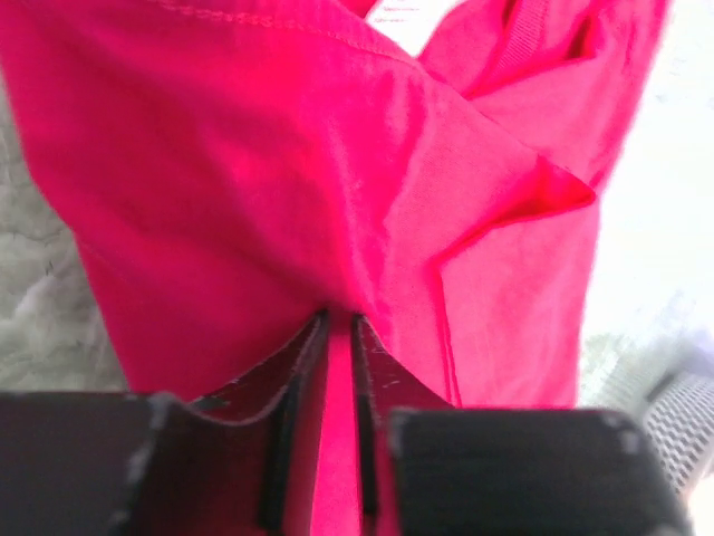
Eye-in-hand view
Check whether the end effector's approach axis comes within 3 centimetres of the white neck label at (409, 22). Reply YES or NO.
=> NO
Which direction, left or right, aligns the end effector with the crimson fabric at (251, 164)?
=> left
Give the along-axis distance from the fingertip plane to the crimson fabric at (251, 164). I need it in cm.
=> 1.4 centimetres
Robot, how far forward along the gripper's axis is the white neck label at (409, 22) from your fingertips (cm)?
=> 7.3 centimetres
